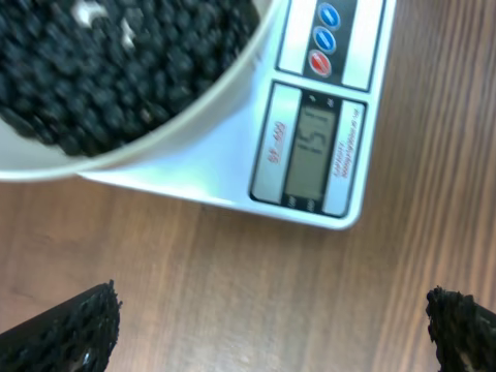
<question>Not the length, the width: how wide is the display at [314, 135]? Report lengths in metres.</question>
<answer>0.021 m</answer>
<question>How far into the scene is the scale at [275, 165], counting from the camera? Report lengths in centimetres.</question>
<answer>18.3 cm</answer>
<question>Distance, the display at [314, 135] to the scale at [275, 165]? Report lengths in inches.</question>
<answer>1.1 in</answer>
